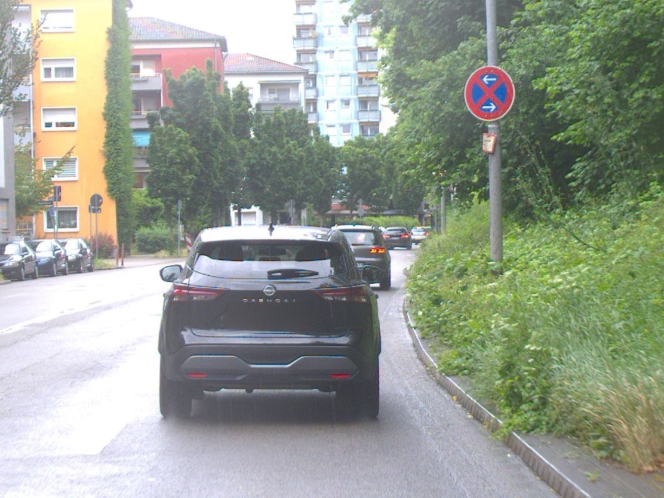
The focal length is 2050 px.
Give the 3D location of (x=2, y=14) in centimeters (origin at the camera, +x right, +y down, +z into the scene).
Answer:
(-1060, -749, 6553)

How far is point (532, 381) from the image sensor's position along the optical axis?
15181mm

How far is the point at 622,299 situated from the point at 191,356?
3.96m

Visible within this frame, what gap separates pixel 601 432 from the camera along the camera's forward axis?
43.6 ft

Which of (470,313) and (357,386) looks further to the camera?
(470,313)

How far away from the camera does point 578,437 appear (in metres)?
14.1

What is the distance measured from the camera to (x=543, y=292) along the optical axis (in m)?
18.6

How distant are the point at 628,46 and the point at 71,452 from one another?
14582mm

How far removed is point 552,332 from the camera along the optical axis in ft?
50.4

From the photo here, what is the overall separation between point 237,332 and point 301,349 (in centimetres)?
51

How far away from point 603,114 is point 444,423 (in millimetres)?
11344

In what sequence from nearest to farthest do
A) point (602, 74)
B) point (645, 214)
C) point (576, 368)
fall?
point (576, 368)
point (645, 214)
point (602, 74)

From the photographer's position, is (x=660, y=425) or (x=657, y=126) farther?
(x=657, y=126)

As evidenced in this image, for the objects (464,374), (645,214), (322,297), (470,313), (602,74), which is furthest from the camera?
(602,74)

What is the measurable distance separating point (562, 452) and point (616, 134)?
44.1ft

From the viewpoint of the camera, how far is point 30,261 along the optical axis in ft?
230

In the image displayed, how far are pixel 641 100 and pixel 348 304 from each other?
39.0 ft

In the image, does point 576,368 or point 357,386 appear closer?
point 576,368

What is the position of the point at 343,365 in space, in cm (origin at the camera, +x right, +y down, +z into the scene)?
(9, 89, 1573)

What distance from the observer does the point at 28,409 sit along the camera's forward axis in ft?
57.8

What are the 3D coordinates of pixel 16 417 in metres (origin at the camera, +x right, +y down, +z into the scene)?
(-2.59, 1.38, 16.75)

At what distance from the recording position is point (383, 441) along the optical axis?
50.4ft

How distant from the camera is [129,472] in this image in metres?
13.2
